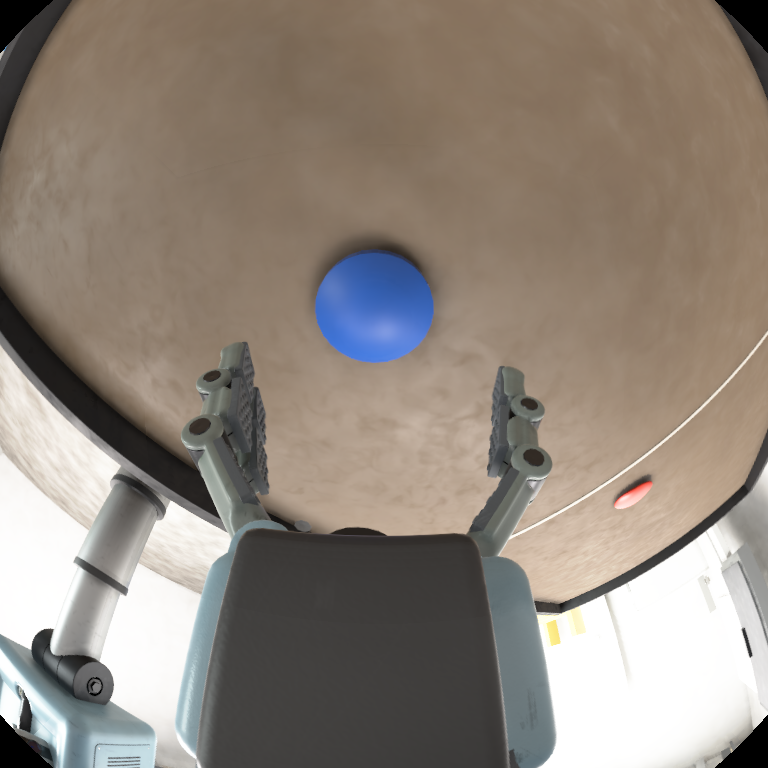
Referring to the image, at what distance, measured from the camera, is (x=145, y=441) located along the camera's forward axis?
32.4cm

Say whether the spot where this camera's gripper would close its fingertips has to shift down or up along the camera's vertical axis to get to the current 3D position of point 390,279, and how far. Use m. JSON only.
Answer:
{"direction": "up", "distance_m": 0.068}

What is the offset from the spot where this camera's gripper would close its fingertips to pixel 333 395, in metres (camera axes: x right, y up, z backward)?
(-0.044, -0.013, -0.143)

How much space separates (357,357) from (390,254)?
0.277 ft

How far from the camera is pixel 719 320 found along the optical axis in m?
0.222

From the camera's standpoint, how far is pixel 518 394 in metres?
0.121

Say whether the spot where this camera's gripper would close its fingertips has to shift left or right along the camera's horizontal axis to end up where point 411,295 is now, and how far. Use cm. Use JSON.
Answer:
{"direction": "right", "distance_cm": 2.3}

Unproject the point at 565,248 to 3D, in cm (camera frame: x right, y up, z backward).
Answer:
(14.9, 11.1, -20.3)

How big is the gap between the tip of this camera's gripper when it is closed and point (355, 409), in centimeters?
15.7

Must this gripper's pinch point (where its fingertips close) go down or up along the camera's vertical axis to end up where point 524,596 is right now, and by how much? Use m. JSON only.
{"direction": "down", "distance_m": 0.041}

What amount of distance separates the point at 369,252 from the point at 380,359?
0.275ft

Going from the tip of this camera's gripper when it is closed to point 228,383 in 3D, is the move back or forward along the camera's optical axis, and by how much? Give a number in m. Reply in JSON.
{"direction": "back", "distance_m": 0.039}

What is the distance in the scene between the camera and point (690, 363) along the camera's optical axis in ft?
0.857

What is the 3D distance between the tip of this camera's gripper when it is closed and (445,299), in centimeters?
12.2

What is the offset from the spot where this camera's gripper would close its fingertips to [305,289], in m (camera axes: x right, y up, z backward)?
(-0.058, 0.073, -0.083)

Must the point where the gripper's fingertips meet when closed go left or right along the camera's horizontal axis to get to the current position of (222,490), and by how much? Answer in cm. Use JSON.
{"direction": "left", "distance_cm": 3.7}

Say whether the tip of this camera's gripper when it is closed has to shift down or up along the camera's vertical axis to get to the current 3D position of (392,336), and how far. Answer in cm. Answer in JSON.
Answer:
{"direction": "up", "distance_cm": 3.2}

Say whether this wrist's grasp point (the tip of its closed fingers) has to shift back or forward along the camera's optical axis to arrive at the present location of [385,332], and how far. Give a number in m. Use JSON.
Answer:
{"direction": "forward", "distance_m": 0.066}

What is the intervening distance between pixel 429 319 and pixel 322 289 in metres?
0.083

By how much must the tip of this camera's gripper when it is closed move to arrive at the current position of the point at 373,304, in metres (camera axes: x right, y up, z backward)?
(-0.003, 0.052, -0.055)
